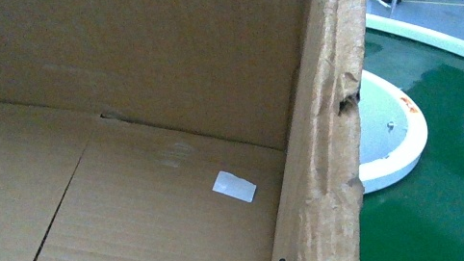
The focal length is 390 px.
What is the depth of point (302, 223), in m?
0.081
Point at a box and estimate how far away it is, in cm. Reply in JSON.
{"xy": [131, 71], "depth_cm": 26.1}
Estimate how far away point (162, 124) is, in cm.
30.9
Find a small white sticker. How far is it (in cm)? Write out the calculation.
Location: (227, 184)
Opposite edges: (216, 180), (254, 193)
Size in pixels = √((254 - 216)² + (193 - 180)²) = 40 px
Physical size ≈ 3.1 cm
Depth = focal length × physical size / size in pixels = 390 × 3.1 / 40 = 30.2 cm
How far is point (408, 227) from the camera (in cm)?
60.3
